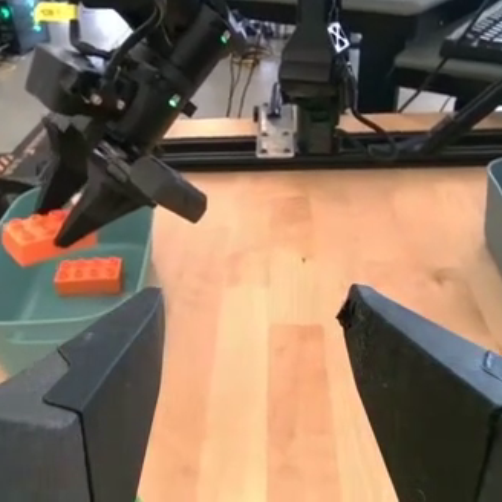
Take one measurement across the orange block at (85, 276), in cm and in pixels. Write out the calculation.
Actual size ~ 6.9 cm
Endpoints: (54, 278), (122, 275)
Size in the image = sqrt((122 - 54)**2 + (278 - 275)**2) = 68 px
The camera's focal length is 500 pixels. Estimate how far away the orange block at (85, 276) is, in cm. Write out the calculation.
Depth = focal length * actual size / size in the image = 500 * 6.9 / 68 = 50.7 cm
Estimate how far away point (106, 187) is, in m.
0.356
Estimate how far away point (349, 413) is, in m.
0.367
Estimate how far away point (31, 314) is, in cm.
48.5
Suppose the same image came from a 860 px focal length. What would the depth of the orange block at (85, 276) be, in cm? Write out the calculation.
Depth = focal length * actual size / size in the image = 860 * 6.9 / 68 = 87.3 cm
